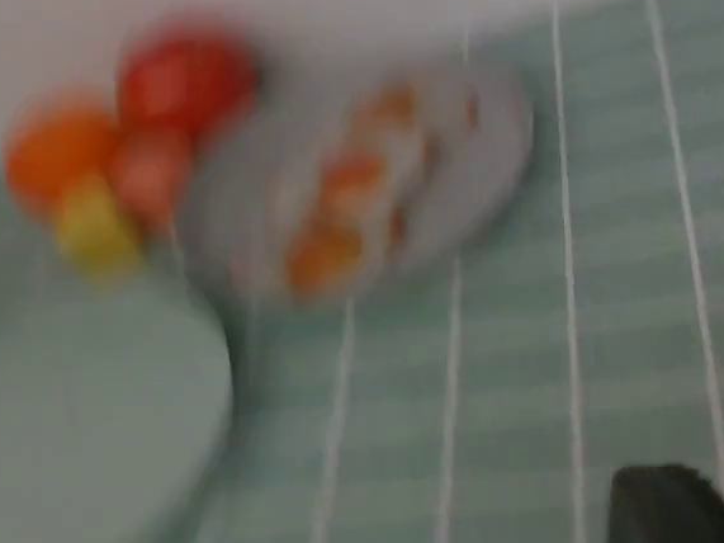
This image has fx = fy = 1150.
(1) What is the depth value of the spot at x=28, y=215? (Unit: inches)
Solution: Looks like 26.0 inches.
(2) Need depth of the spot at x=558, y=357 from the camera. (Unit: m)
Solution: That's 0.457 metres.
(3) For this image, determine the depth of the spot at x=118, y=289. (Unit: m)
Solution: Somewhere near 0.561 metres.
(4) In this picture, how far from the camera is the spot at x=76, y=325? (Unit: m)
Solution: About 0.562 metres from the camera.
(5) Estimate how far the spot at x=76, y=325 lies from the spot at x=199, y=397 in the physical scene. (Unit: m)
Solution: Around 0.097 metres.
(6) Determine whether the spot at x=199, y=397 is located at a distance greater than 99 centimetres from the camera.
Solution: No
